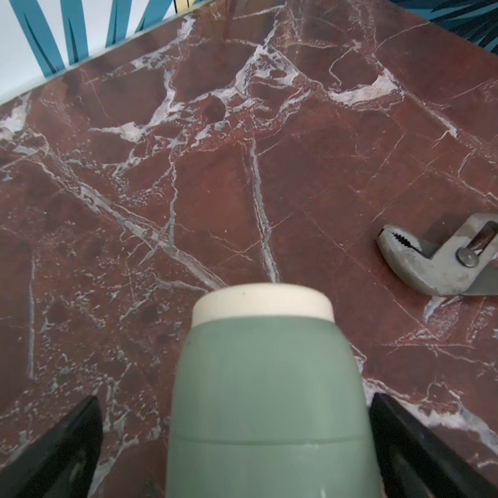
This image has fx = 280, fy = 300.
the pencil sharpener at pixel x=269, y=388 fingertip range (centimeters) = 3.4
